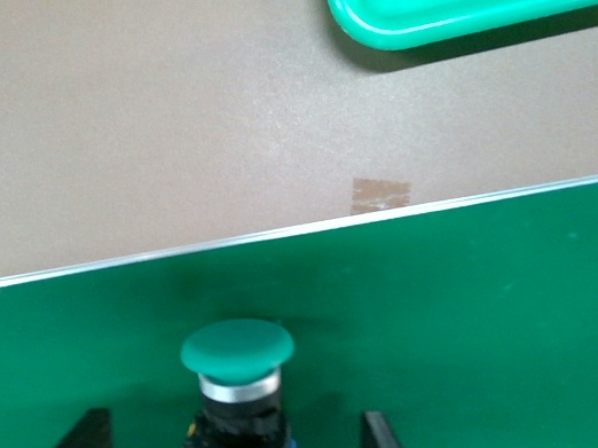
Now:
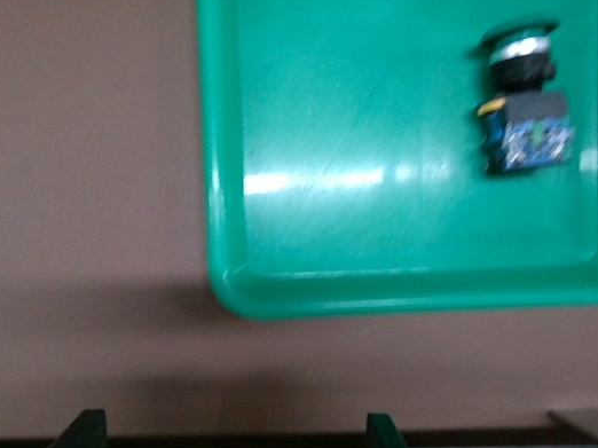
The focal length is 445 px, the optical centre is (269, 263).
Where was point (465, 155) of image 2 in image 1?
out of view
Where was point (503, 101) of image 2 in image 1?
out of view
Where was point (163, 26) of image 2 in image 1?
out of view
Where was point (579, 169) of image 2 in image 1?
out of view
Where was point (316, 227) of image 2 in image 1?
out of view
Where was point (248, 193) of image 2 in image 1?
out of view
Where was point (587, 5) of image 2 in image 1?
out of view
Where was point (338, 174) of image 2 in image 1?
out of view
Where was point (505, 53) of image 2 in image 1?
out of view
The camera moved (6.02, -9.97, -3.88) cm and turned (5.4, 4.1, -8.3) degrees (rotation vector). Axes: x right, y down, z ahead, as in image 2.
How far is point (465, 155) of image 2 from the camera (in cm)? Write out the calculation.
Match in image 1: out of view, so can't triangulate
Depth by eye ≈ 26.4 cm
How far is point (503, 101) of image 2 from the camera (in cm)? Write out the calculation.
Match in image 1: out of view, so can't triangulate
Depth by eye ≈ 23.7 cm
